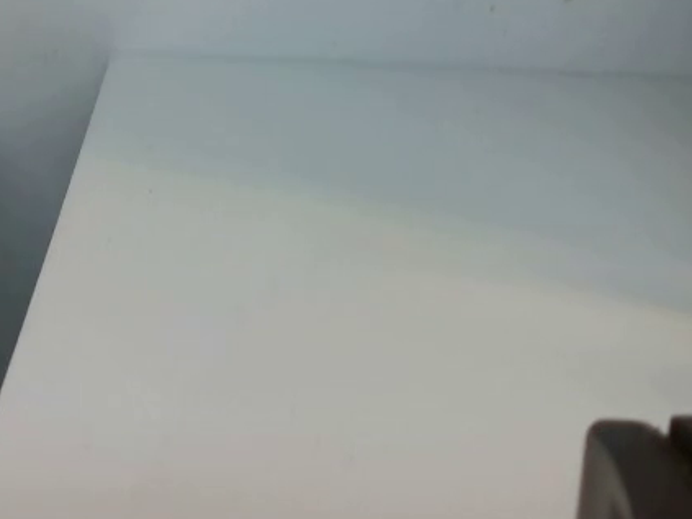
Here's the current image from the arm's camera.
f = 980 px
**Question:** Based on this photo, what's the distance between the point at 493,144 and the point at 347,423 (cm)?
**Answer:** 23.0

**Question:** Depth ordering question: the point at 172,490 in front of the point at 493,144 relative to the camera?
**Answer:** Yep.

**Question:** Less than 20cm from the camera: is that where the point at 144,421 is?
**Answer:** Nope.

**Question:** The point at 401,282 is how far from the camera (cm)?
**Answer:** 41.8

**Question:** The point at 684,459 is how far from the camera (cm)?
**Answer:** 10.2

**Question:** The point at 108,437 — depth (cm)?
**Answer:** 32.9

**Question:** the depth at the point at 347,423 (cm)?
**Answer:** 34.6

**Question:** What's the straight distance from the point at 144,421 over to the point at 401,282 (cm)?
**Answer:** 13.1

